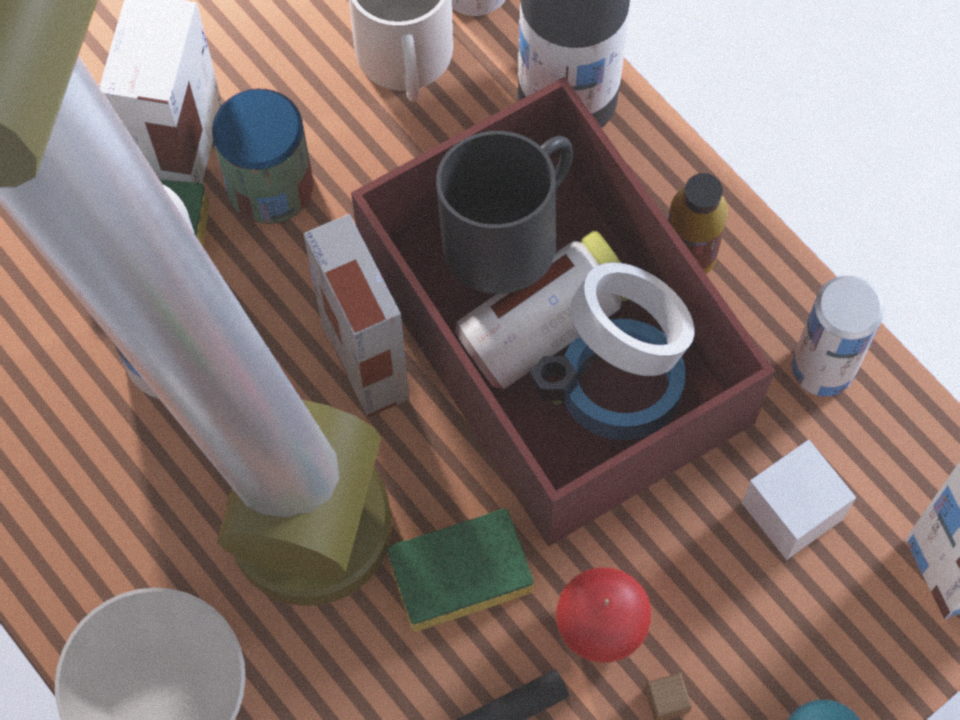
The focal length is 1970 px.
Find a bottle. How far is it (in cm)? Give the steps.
Pixel: (700, 217)
Edges: (669, 214), (724, 227)
Span in the image = √((724 - 669)² + (227 - 214)²) = 57 px
Real span ≈ 4.6 cm
Distance from the camera = focal length · real span / span in the image = 1970 · 4.6 / 57 = 159.0 cm
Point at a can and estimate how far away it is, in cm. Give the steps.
Pixel: (263, 155)
Edges: (221, 167), (306, 144)
Span in the image = √((306 - 221)² + (167 - 144)²) = 88 px
Real span ≈ 7.1 cm
Distance from the camera = focal length · real span / span in the image = 1970 · 7.1 / 88 = 158.9 cm
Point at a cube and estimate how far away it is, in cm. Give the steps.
Pixel: (797, 499)
Edges: (761, 527), (833, 471)
Span in the image = √((833 - 761)² + (527 - 471)²) = 91 px
Real span ≈ 7.5 cm
Distance from the camera = focal length · real span / span in the image = 1970 · 7.5 / 91 = 162.4 cm
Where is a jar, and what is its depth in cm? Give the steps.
Pixel: (534, 315)
Edges: (530, 286), (569, 343)
Span in the image = √((569 - 530)² + (343 - 286)²) = 69 px
Real span ≈ 5.6 cm
Distance from the camera = focal length · real span / span in the image = 1970 · 5.6 / 69 = 159.9 cm
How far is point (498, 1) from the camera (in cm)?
174.2
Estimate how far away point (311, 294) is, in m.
1.658
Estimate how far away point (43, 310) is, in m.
1.654
